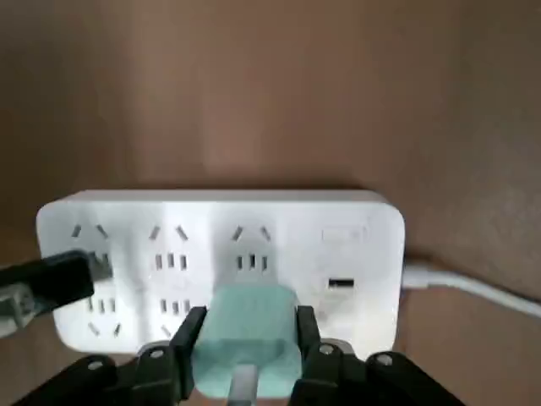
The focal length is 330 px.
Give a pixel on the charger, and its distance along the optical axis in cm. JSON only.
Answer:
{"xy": [246, 329], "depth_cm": 12.5}

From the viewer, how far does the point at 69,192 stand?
0.186 m

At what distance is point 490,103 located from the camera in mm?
165

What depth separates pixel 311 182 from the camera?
7.05 inches

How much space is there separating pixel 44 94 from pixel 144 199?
82 millimetres

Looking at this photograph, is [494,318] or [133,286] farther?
[494,318]

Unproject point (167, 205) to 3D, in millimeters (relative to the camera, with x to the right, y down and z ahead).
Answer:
(-50, 0, 157)

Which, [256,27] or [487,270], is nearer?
[256,27]

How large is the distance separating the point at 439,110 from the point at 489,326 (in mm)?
133

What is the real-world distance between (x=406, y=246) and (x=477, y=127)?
0.073 m

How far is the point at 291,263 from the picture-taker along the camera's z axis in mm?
160

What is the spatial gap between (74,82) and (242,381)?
16.8cm

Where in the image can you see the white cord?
(482, 292)

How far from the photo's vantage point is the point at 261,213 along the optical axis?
0.508ft

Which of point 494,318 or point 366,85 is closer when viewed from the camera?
point 366,85

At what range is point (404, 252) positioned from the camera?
0.612ft

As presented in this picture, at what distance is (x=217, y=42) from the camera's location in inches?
6.46

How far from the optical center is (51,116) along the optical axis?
0.176 m

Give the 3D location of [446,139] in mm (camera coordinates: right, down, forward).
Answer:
(92, -34, 171)
